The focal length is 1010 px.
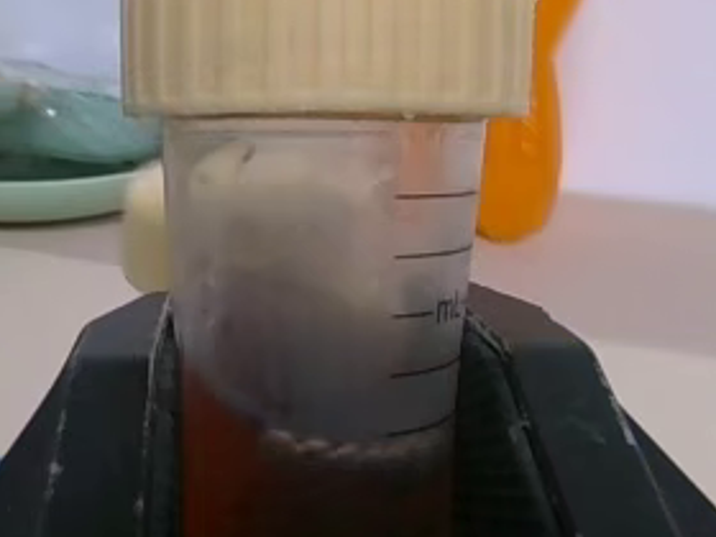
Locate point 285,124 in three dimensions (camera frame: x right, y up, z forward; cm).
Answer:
(-0.5, 1.1, 7.4)

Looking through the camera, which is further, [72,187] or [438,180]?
[72,187]

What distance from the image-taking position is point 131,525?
6.2cm

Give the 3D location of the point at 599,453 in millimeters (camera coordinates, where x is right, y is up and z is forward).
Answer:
(16, -12, 71)

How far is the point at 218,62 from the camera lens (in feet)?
0.24

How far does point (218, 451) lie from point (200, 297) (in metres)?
0.01

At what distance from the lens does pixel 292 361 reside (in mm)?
78

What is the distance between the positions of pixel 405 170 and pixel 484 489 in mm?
25

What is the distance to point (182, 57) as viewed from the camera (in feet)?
0.24

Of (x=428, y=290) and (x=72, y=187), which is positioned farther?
(x=72, y=187)

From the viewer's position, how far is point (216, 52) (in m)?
0.07

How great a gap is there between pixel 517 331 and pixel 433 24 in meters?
0.03

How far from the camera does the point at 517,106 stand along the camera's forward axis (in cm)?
8.2

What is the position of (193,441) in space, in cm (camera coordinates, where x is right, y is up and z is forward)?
(-1.4, -1.4, 8.3)

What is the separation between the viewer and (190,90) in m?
0.07

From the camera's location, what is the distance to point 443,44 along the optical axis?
0.07m

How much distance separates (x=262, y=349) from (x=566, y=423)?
0.075 feet

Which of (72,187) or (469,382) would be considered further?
(72,187)

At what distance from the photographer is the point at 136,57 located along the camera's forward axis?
3.04 inches

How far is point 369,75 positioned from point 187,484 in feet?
0.12

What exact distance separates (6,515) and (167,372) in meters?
0.02
